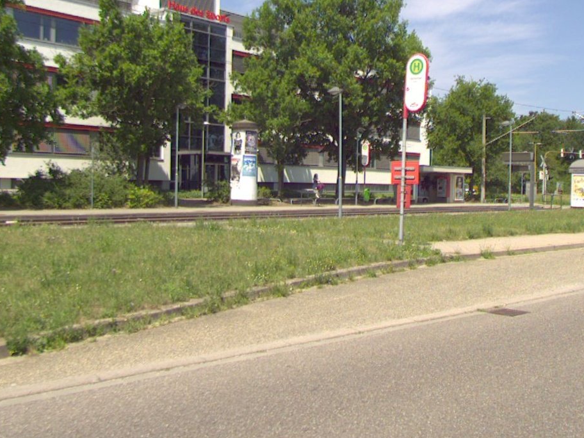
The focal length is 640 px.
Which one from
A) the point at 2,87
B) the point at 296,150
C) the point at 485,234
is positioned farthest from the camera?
the point at 296,150

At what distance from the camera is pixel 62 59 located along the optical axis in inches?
1219

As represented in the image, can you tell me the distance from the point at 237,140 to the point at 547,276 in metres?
23.2

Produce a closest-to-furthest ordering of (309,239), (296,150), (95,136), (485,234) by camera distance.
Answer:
(309,239), (485,234), (95,136), (296,150)

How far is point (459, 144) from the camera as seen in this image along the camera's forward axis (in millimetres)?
51577

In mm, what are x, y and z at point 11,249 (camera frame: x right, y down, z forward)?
(-4437, 461, 10182)

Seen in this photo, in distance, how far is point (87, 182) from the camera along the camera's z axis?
2662 cm

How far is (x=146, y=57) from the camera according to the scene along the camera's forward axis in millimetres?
28041

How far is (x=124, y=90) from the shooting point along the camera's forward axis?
2832 cm

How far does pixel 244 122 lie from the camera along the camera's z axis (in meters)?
32.6

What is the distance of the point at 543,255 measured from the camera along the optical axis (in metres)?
14.4

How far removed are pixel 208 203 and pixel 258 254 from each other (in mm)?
22947

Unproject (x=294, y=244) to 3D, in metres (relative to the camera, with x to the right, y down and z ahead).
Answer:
(0.07, 0.49, 12.44)

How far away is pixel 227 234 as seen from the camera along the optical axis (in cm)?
1354

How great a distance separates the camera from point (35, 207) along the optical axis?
25.3 metres

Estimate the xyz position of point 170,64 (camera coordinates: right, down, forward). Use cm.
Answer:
(-554, -677, 2878)

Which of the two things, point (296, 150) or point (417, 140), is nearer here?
point (296, 150)

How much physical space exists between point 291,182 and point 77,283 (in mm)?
45282

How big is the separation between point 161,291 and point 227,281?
44.1 inches

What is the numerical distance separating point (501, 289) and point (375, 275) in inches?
79.8

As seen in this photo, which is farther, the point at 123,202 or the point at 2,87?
the point at 123,202

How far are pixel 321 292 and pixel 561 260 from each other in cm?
703

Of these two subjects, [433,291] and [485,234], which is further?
[485,234]
